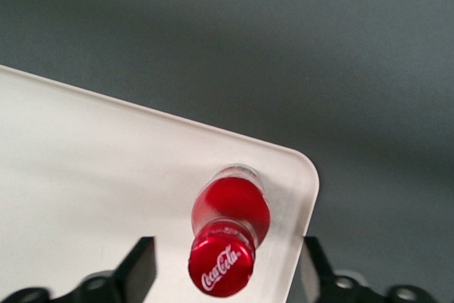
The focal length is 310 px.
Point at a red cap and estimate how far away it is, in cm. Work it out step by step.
Pixel: (221, 259)
Endpoints: (191, 252), (253, 264)
Size in the image = sqrt((253 - 191)**2 + (264 - 252)**2) = 63 px
True size ~ 3.2 cm
Distance = focal length * true size / size in the image = 310 * 3.2 / 63 = 15.7 cm
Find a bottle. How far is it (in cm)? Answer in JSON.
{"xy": [223, 241], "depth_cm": 15.6}
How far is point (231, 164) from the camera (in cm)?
29.7
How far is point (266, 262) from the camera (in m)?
0.298
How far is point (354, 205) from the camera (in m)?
0.300
